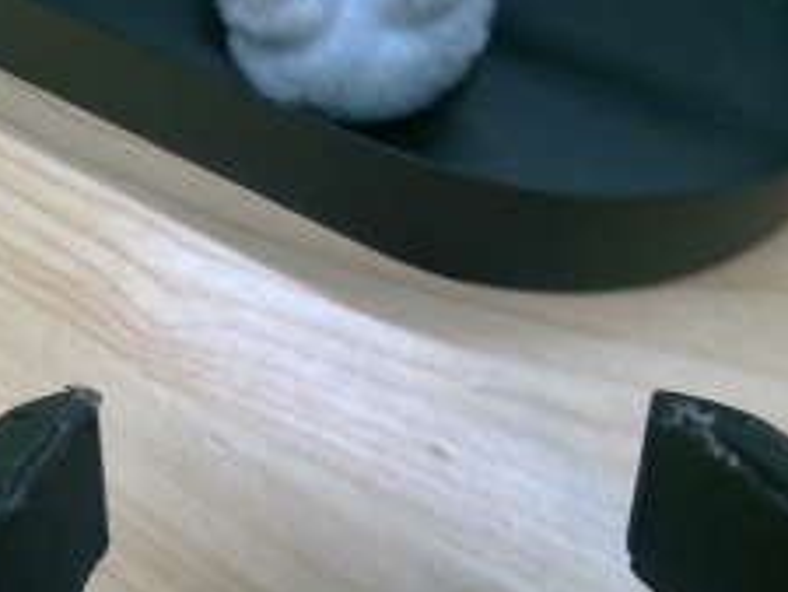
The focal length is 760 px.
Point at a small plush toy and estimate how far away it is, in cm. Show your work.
Location: (355, 54)
Endpoints: (232, 56), (478, 56)
Apparent size = 478 - 232 = 246 px
Physical size ≈ 4.8 cm
Distance from the camera = focal length · physical size / apparent size = 760 · 4.8 / 246 = 14.8 cm
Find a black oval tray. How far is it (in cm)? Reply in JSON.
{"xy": [656, 117], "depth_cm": 17.0}
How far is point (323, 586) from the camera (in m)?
0.131
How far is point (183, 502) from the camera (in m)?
0.138
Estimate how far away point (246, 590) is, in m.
0.131
